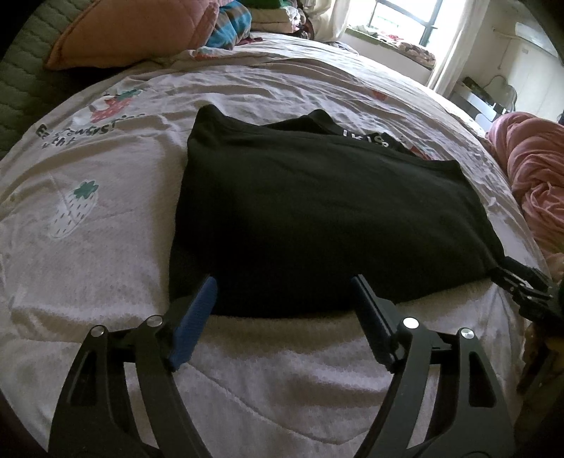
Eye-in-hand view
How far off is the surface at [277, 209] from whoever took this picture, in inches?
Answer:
Approx. 5.9 inches.
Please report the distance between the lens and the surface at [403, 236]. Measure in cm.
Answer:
Approx. 16.2 centimeters.
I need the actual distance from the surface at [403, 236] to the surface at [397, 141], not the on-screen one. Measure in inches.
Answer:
Approx. 9.3 inches.
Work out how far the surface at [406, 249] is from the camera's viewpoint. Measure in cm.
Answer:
Approx. 15.5 centimeters.
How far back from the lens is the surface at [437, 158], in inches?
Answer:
Approx. 13.7 inches.
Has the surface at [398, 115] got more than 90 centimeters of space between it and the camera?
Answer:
Nope.
